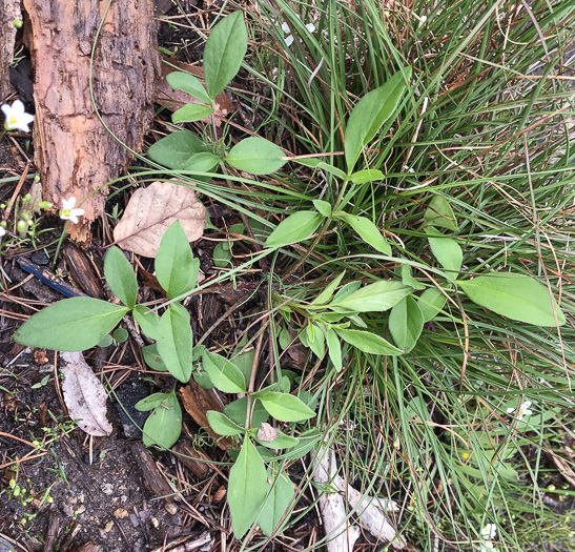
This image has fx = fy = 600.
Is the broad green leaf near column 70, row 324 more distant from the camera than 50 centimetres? no
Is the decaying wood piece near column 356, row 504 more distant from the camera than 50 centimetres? no
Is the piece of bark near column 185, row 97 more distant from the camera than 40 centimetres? no
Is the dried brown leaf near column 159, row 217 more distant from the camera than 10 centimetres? yes
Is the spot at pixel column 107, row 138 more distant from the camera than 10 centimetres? yes
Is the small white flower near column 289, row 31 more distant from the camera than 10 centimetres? yes
